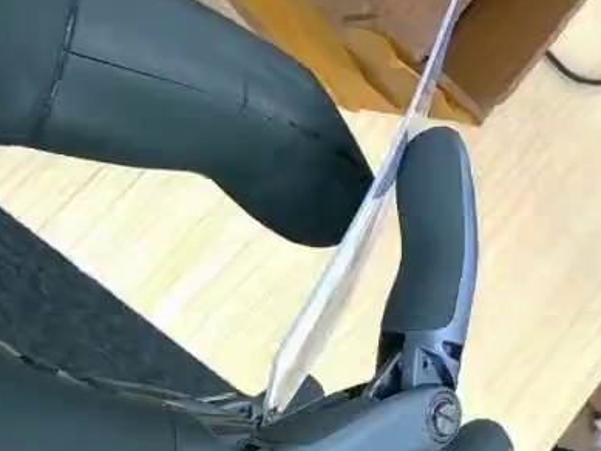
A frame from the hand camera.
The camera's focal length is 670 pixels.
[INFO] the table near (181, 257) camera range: 36.0 centimeters.
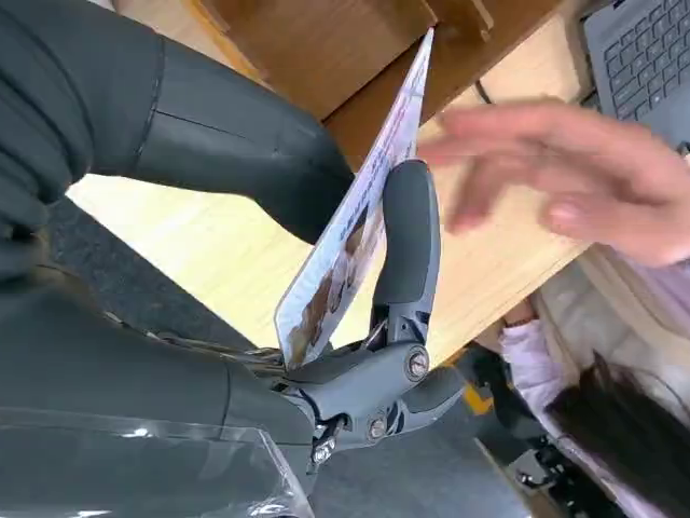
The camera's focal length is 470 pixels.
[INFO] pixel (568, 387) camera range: 70.0 centimeters.
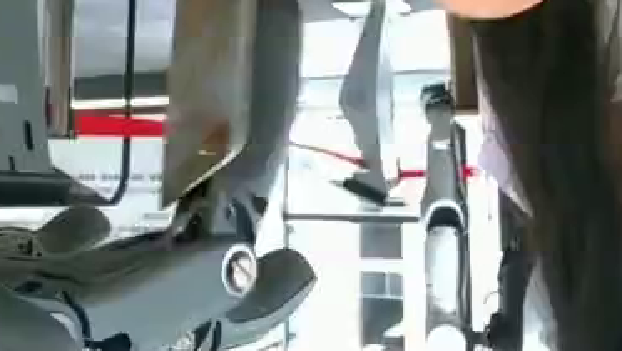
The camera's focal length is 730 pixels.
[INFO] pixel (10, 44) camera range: 101.7 centimeters.
